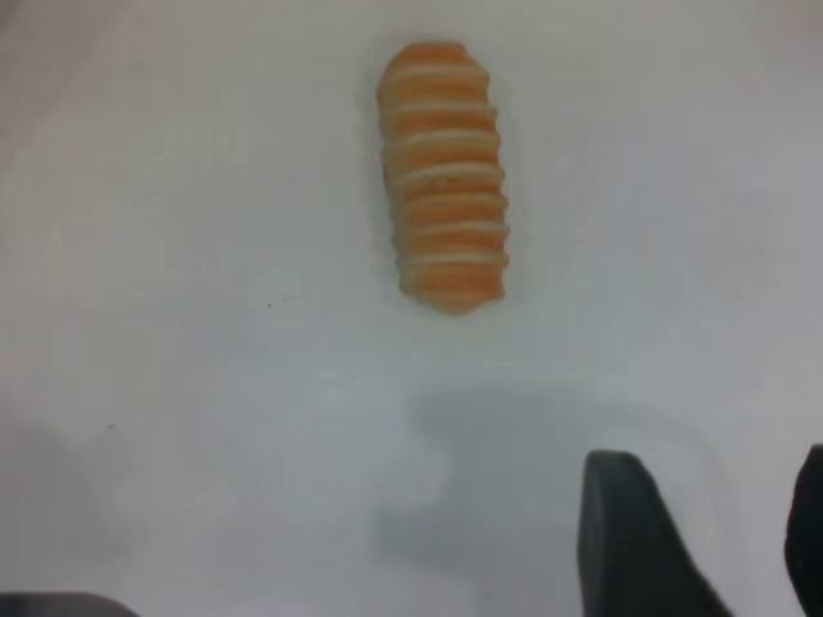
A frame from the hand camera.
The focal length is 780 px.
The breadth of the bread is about 60 mm.
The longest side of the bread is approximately 143 mm.
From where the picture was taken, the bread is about 396 mm away.
